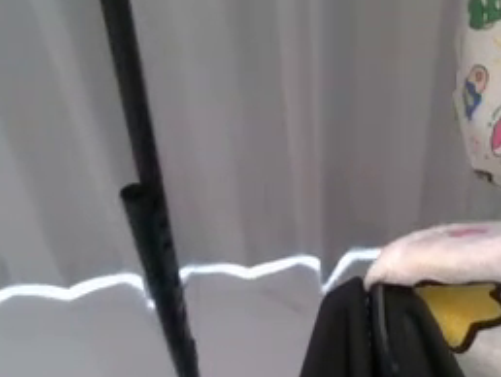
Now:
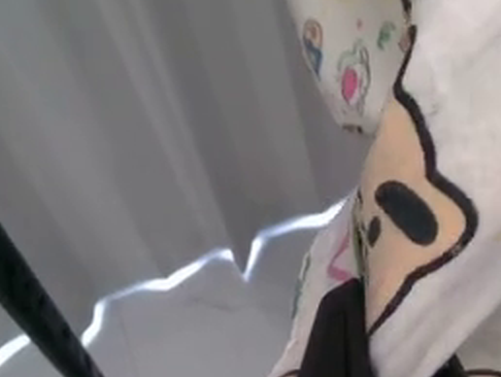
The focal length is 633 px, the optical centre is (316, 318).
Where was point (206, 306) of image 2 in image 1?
[279, 303]
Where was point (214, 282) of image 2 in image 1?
[293, 284]
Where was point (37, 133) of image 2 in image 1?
[183, 97]
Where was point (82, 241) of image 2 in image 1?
[186, 208]
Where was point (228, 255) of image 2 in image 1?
[314, 263]
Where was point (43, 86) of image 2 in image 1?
[204, 57]
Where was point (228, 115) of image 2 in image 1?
[358, 133]
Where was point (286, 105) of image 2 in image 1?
[415, 140]
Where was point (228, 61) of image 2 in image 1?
[376, 83]
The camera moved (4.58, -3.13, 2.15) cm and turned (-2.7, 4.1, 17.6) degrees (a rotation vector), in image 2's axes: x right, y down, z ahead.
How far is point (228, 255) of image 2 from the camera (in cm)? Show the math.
Match in image 1: (314, 263)
Lens distortion: small
Without the rotation = (314, 263) rotated by (2.7, -4.1, -17.6) degrees = (248, 243)
Parallax in x = 248 - 228 = 20 px
Pixels from centre = 248 - 316 = -68 px
Depth = (focal length × move right - pixels from centre × move ahead) / parallax = (633 × 4.58 - (-68) × 2.15) / 20 = (2899.14 - (-146.2)) / 20 = 3045.34 / 20 = 152.3 cm
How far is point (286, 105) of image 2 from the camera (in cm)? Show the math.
Match in image 1: (415, 140)
Lens distortion: small
Without the rotation = (415, 140) rotated by (2.7, -4.1, -17.6) degrees = (308, 94)
Parallax in x = 308 - 286 = 22 px
Pixels from centre = 308 - 316 = -8 px
Depth = (focal length × move right - pixels from centre × move ahead) / parallax = (633 × 4.58 - (-8) × 2.15) / 22 = (2899.14 - (-17.2)) / 22 = 2916.34 / 22 = 132.6 cm
